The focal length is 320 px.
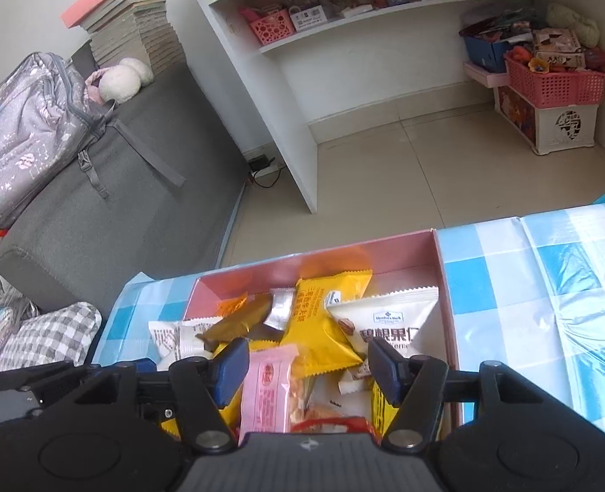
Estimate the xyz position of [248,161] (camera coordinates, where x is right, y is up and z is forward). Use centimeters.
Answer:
(-20.0, 31.9, 118.4)

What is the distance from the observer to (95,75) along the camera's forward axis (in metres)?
0.66

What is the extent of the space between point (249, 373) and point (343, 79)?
1074mm

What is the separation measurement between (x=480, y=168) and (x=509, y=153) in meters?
0.13

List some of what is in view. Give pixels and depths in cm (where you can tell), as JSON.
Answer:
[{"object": "pink-lined box", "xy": [440, 268], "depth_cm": 22.9}, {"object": "grey sofa", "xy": [105, 198], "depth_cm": 53.6}, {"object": "small silver packet", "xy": [283, 308]}, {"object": "gold bar", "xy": [232, 325], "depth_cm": 26.8}, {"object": "tablecloth", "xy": [574, 286], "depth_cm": 20.8}, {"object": "backpack", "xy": [26, 132]}]

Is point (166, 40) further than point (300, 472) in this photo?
Yes

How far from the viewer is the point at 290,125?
0.89 meters

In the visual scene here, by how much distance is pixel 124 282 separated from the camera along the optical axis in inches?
21.61

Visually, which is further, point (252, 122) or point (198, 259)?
point (252, 122)

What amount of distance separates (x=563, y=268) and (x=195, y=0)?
112.9 cm

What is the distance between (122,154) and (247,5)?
534mm

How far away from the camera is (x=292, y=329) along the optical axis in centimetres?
23.5

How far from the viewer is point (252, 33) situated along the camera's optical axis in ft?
2.49

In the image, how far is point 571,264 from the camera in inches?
8.72

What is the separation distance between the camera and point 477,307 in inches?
9.49

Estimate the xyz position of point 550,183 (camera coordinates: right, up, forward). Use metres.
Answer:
(0.651, 0.178, 0.669)

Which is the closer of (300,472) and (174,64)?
(300,472)

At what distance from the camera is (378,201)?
870 millimetres
